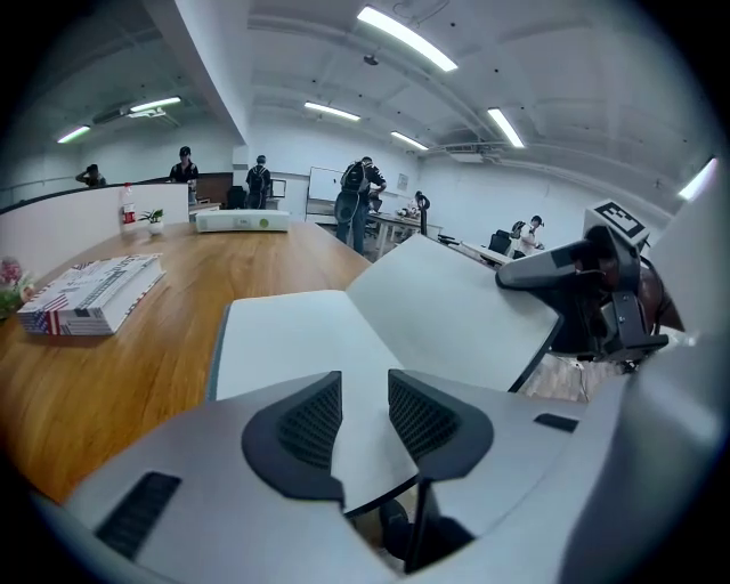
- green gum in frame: NO
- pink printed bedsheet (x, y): no pink printed bedsheet in this image
- the table at (274, 260) range from camera (metres): 0.32
